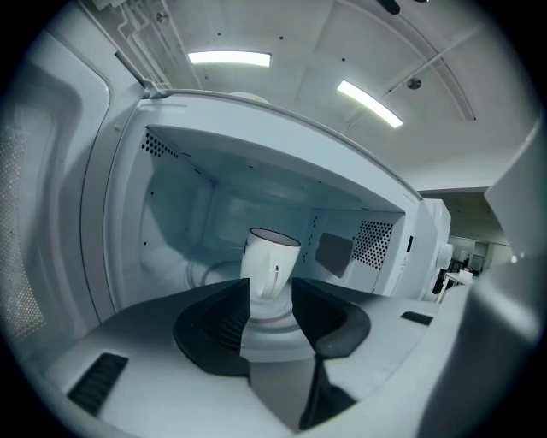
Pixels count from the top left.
Can you estimate how far the white cup seen at <271, 264> is from pixel <300, 105>?
About 152.8 inches, straight-line.
Please report the distance between the lens and the white cup seen at <271, 264>.
The depth is 5.7 inches.
Give me the depth of pixel <185, 314>.
It's 1.7 inches away.
how far away is pixel <228, 228> from the camera in this shot
13.3 inches or so.
From pixel <189, 304>, how far is pixel <228, 228>?
Roughly 11.7 inches in a straight line.
I'd like to know the distance between pixel <185, 314> and pixel <163, 265>.
Roughly 6.6 inches.
distance pixel <303, 239> and pixel <258, 289>
Somewhere around 9.9 inches.
